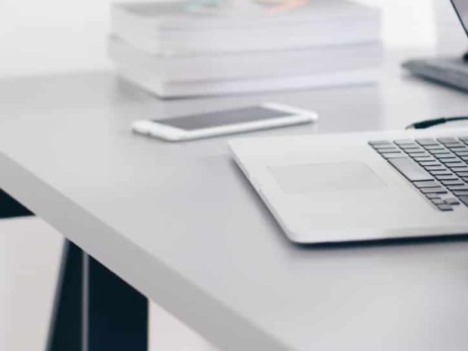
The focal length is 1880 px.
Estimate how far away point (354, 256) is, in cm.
109.8
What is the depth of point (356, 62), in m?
1.703
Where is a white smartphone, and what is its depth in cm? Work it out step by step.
Pixel: (223, 122)
Opposite edges: (132, 130), (316, 114)
Apparent span = √((316 − 132)² + (130 − 114)²) = 185 px
Real span ≈ 14.4 cm
Distance from the camera = focal length × real span ÷ apparent span = 1880 × 14.4 ÷ 185 = 146.3 cm
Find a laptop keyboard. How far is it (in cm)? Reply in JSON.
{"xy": [460, 170], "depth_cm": 126.0}
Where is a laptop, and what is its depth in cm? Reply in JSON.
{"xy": [450, 156], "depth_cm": 130.5}
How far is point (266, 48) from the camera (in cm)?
165.8
